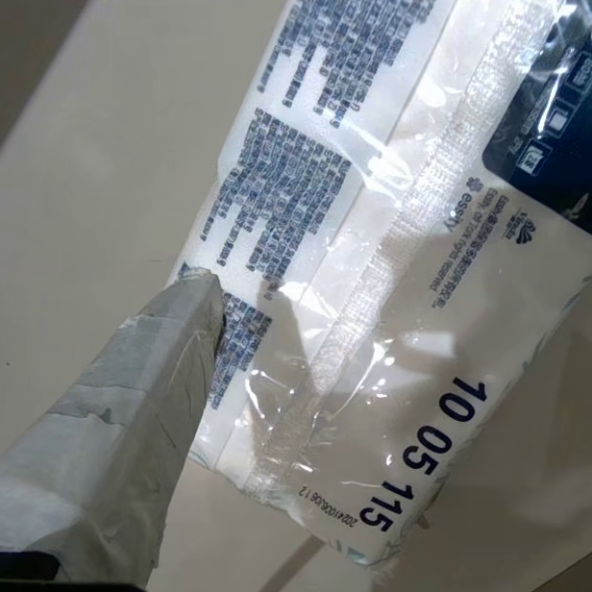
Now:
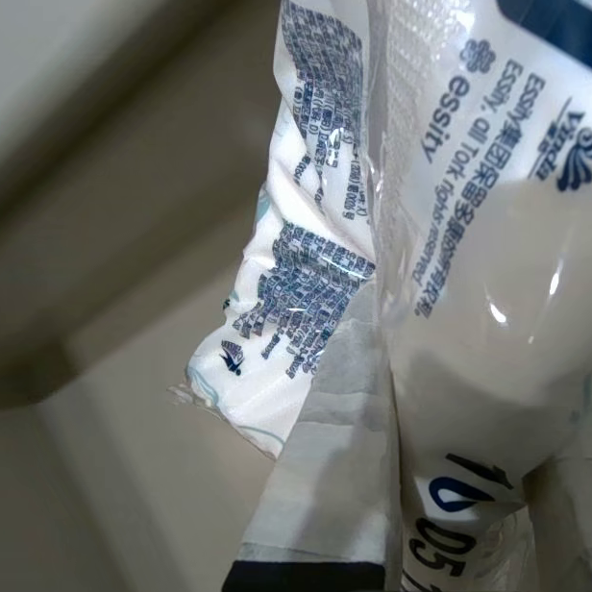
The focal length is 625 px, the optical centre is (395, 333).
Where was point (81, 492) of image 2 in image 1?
out of view
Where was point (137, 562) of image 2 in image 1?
out of view
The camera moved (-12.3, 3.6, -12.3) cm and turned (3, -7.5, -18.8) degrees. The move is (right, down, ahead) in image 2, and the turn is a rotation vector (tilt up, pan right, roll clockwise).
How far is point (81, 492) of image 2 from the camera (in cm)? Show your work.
Match in image 1: out of view, so can't triangulate
Estimated depth ≈ 47.9 cm
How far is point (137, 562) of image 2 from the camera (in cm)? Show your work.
Match in image 1: out of view, so can't triangulate
Estimated depth ≈ 48.3 cm
